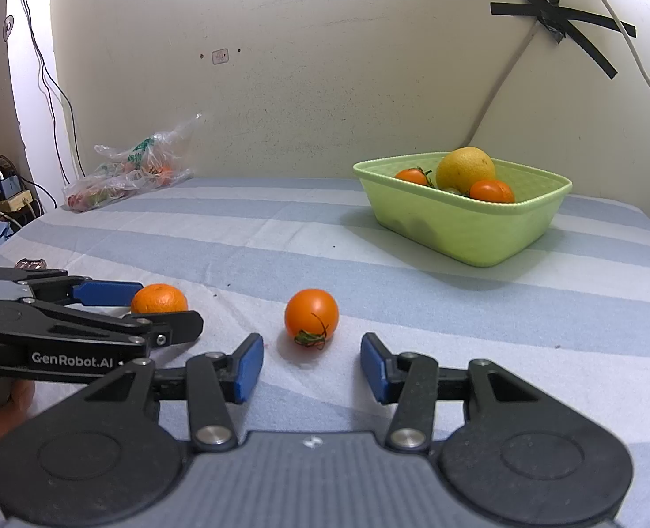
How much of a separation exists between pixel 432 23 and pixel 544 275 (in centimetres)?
34.8

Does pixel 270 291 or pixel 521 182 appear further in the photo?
pixel 521 182

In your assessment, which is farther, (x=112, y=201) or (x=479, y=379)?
(x=112, y=201)

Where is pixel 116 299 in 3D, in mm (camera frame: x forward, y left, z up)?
(199, 147, -26)

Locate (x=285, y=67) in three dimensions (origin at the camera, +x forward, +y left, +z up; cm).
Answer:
(43.1, 5.8, 29.7)

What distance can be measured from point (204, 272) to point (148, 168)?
1.346 feet

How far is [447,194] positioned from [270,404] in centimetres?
16.4

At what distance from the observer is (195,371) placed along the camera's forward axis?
8.0 cm

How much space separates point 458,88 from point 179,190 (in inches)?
18.25

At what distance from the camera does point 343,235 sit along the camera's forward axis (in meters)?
0.294

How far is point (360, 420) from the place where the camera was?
133 mm

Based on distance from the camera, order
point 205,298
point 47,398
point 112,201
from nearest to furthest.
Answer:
1. point 47,398
2. point 205,298
3. point 112,201

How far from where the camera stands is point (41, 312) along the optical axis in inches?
4.07

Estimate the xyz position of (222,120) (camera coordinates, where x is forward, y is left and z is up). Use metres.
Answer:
(0.512, 0.176, 0.249)

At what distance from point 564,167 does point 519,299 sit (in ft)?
1.033

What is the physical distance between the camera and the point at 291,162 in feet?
1.685

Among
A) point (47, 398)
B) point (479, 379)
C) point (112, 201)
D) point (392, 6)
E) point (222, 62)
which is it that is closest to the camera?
point (479, 379)

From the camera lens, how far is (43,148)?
600 millimetres

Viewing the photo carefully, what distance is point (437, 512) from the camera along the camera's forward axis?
38 mm

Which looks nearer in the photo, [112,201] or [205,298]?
[205,298]

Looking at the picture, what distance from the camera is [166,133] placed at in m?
0.542

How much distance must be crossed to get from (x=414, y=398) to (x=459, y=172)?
0.284 metres

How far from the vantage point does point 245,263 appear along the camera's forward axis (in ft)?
0.870
